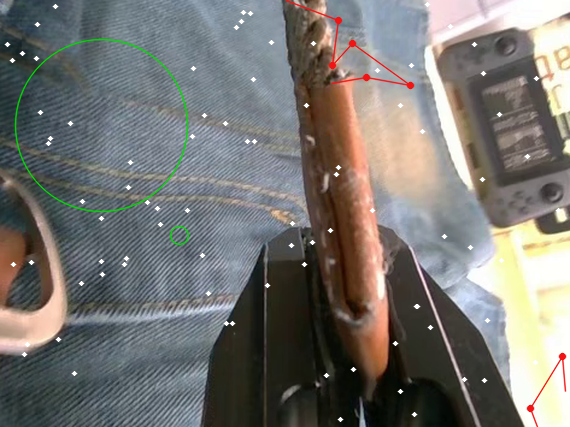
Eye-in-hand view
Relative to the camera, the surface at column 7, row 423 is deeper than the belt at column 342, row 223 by 0.034 m.
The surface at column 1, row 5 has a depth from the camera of 0.117 m.
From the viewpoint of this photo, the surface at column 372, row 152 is 0.300 m away.
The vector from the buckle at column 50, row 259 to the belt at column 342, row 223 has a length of 0.073 m.
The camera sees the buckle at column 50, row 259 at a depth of 0.102 m.
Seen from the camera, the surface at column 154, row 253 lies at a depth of 0.131 m.
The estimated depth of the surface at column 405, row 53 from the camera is 0.434 m.
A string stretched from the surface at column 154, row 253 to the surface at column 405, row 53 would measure 0.373 m.
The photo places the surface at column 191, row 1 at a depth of 0.192 m.
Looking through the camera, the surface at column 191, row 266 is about 0.138 m away.
